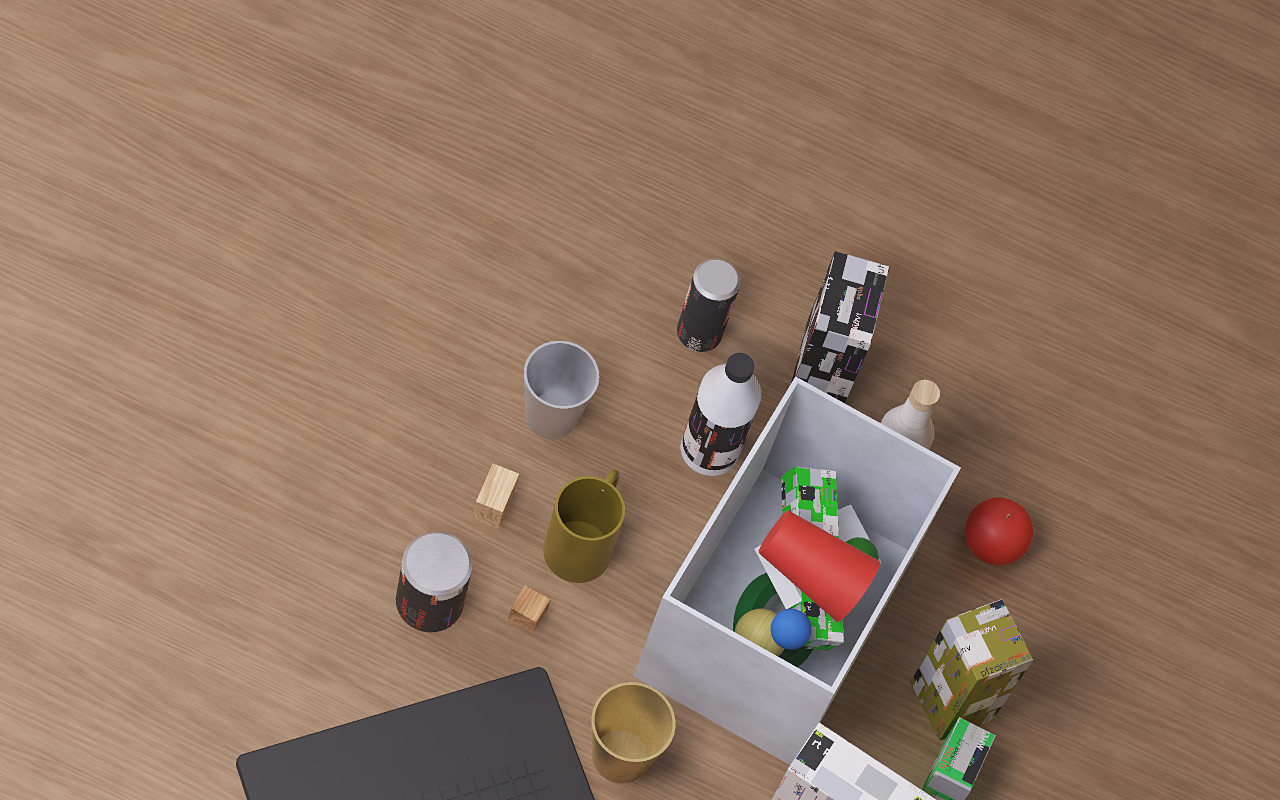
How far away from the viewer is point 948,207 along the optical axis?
376.2cm

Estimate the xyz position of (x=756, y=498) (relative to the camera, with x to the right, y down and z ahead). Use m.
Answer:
(0.130, 0.110, 3.553)

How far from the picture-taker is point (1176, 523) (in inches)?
142.35

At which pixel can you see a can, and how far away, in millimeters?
(708, 305), 3526 millimeters

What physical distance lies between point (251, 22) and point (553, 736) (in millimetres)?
952

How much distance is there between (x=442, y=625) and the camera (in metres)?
3.415

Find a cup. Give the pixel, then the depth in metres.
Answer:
(630, 730), 3.404 metres

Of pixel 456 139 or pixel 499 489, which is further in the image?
pixel 456 139

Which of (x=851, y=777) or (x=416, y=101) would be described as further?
(x=416, y=101)

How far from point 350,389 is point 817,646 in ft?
1.997

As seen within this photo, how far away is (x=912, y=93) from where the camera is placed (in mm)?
3827

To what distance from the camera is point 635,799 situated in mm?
3378

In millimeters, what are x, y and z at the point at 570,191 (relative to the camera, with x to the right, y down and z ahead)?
(-81, -243, 3701)

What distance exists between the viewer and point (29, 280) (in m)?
3.553

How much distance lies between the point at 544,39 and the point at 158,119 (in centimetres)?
47.0

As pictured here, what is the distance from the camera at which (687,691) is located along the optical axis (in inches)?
133.89

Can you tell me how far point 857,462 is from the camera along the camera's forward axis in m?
3.450

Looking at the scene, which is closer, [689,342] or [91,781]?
[91,781]

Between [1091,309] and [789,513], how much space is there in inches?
23.87
